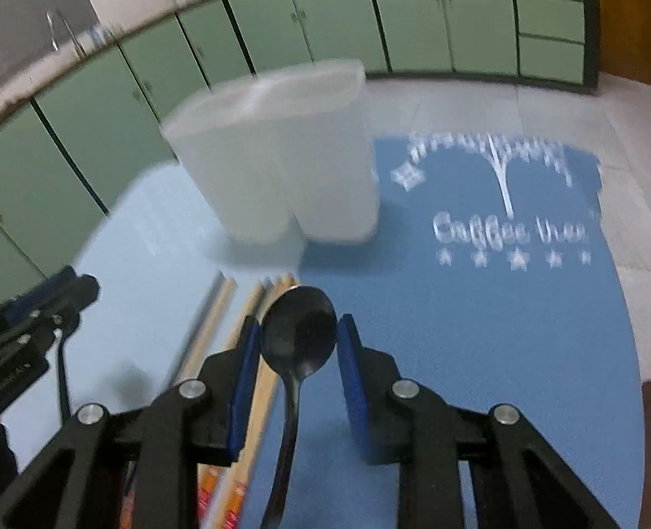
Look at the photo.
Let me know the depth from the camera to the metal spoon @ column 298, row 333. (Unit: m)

About 0.121m from the camera.

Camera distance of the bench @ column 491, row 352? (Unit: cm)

Depth: 19.2cm.

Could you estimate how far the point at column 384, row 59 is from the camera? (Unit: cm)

162.8cm or so.

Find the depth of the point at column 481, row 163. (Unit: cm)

The camera is 30.3cm from the point at column 481, row 163.

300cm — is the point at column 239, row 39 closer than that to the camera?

Yes.

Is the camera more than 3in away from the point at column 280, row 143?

Yes.

